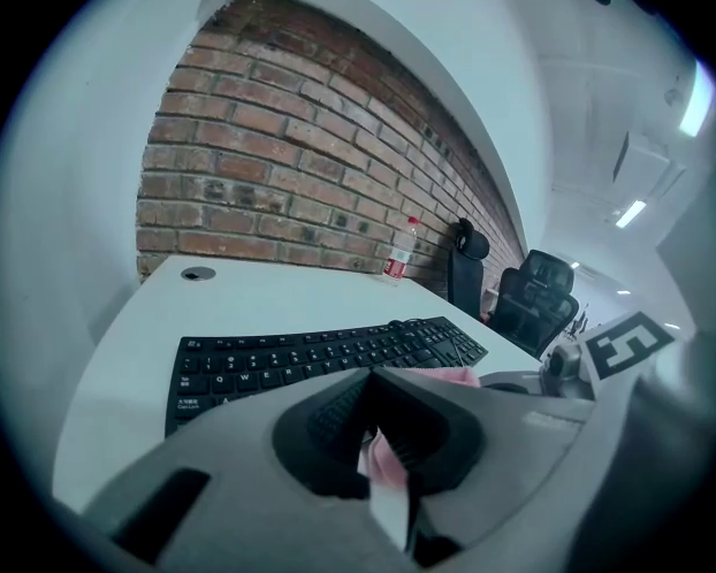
1. depth from camera for the point at (284, 151)
(Unit: centimeters)
The point at (284, 151) sits 32.3 cm from the camera.
2. does the point at (215, 251) sit further than 80 cm away from the lens
Nope
3. Report the depth value at the point at (351, 154). (Unit: centimeters)
From the lens, the point at (351, 154) is about 40.1 cm away.
4. What's the range from the camera to the point at (370, 196), in centimeters?
The point at (370, 196) has a depth from the camera of 48.5 cm.
5. I'm wondering how far the point at (370, 196) is from the point at (215, 251). (Unit: centimeters)
The real-world distance between the point at (215, 251) and the point at (370, 196) is approximately 43.8 cm.
6. How distant is the point at (388, 220) from the point at (344, 361), in centimeters?
The segment joining the point at (344, 361) and the point at (388, 220) has a length of 50.7 cm.
7. The point at (488, 282) closer than the point at (344, 361)?
Nope
8. How far apart, point to point, are the point at (284, 151) and the point at (351, 154), in centimeters?
The point at (284, 151) and the point at (351, 154) sit about 17.5 cm from each other.
